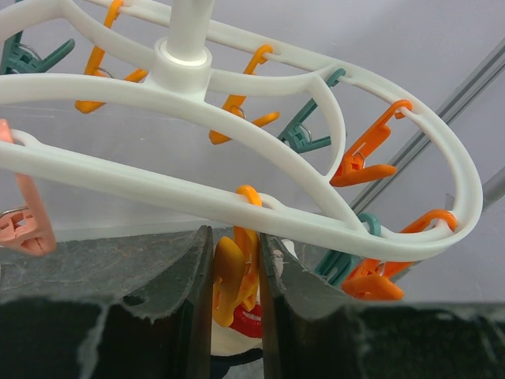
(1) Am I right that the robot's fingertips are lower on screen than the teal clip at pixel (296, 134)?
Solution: yes
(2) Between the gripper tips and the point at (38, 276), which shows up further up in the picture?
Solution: the gripper tips
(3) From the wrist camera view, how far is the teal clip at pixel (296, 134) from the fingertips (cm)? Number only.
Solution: 10.8
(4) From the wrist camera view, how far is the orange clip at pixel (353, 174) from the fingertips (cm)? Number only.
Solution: 10.5
